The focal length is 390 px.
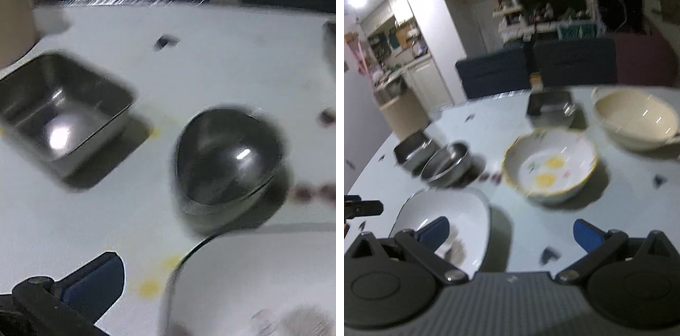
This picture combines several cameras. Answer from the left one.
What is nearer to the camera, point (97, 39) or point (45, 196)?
point (45, 196)

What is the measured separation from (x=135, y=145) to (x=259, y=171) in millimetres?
119

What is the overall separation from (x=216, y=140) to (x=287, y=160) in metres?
0.072

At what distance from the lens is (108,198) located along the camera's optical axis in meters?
0.335

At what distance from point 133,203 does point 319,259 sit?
16.1 cm

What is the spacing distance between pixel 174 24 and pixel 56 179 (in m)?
0.291

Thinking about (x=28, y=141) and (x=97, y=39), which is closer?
(x=28, y=141)

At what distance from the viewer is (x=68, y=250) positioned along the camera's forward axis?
0.303 metres

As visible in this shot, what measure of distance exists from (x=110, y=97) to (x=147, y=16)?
8.77 inches

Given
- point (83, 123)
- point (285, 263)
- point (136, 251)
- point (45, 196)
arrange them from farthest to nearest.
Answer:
point (83, 123) → point (45, 196) → point (136, 251) → point (285, 263)

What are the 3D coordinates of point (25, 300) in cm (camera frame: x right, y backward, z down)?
(-3.7, -9.1, 3.2)

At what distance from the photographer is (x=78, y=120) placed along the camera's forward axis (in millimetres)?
395

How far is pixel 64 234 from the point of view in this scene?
1.022 ft

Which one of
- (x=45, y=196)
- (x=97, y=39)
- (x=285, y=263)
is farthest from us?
(x=97, y=39)

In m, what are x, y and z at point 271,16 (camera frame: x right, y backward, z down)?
(0.149, -0.549, -0.231)

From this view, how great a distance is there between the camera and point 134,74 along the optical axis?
44.5cm

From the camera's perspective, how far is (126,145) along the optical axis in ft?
1.227

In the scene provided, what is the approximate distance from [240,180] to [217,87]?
5.36 inches

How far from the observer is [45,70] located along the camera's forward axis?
1.324 feet

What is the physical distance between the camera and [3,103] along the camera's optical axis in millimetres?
378

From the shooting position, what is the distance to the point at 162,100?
16.35 inches

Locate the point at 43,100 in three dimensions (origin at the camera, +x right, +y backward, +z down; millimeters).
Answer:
(-138, -412, -72)
